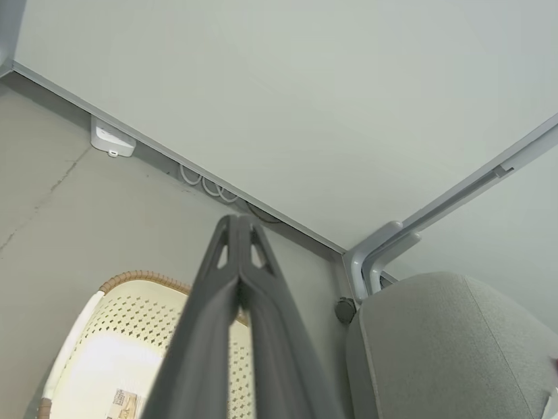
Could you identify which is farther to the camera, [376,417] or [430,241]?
[430,241]

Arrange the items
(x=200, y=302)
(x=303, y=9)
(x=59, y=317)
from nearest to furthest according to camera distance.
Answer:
1. (x=200, y=302)
2. (x=59, y=317)
3. (x=303, y=9)

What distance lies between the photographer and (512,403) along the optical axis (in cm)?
46.3

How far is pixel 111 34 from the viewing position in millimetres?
547

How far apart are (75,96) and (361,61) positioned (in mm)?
559

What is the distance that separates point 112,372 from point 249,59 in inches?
21.65

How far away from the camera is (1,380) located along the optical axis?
359 millimetres

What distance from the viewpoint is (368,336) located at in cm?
68.2

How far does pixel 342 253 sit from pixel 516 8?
649 millimetres

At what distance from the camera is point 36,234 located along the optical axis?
487mm

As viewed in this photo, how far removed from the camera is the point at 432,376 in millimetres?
542

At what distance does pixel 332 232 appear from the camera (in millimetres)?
901

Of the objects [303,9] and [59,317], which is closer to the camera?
[59,317]

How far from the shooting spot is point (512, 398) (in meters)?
0.466

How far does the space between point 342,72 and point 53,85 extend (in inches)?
22.08

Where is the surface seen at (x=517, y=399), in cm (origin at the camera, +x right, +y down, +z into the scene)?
(32.1, 25.6, 46.6)

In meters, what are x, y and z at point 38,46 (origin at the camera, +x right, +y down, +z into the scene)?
(-0.443, -0.301, 0.552)
